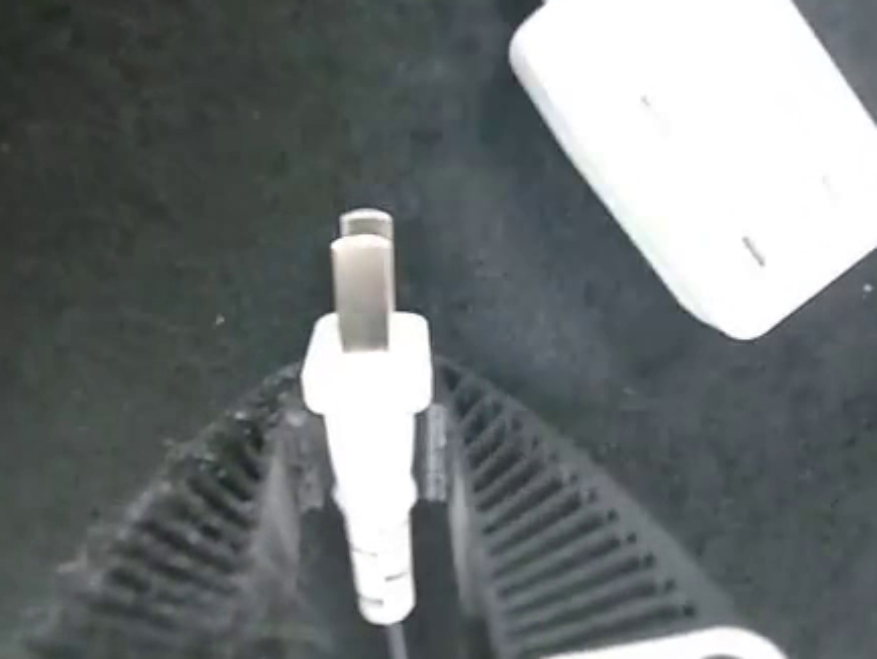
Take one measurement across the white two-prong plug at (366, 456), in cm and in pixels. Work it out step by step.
Real span ≈ 5.7 cm
Edges: (366, 211), (366, 617)
Span in pixels = 617 - 211 = 406 px
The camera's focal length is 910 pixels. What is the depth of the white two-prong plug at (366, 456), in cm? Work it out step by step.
Distance = focal length · real span / span in pixels = 910 · 5.7 / 406 = 12.8 cm
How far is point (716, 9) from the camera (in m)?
0.11
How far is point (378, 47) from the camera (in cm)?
12.6
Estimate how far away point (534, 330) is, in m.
0.14
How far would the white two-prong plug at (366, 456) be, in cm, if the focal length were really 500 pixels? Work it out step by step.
Distance = focal length · real span / span in pixels = 500 · 5.7 / 406 = 7.0 cm
